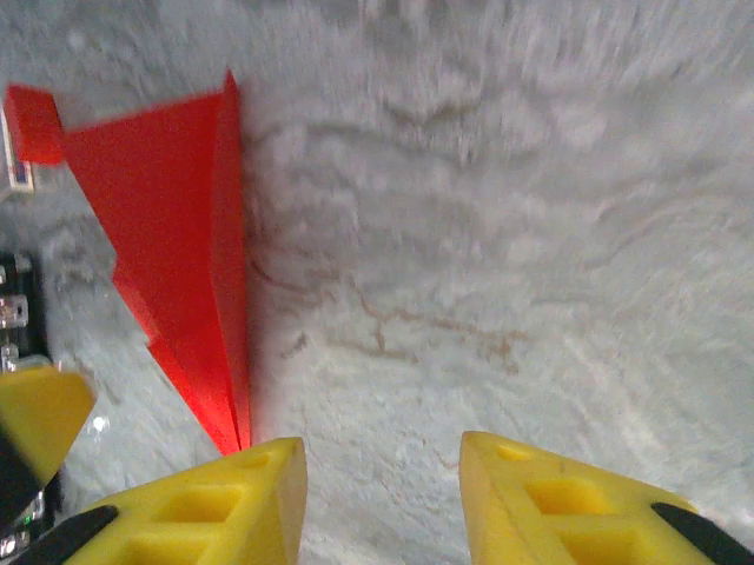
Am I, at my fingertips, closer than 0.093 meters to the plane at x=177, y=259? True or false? false
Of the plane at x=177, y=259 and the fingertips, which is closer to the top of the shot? the plane at x=177, y=259
